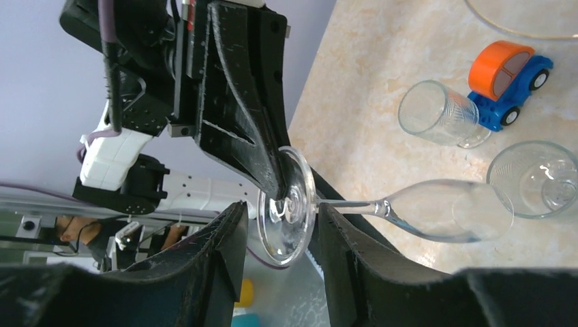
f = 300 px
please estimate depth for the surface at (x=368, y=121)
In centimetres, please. About 59.2cm.
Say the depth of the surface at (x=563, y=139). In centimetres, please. About 32.2cm.
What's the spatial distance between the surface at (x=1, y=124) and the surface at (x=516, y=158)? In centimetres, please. About 97.5cm.
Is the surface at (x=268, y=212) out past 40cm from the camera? No.
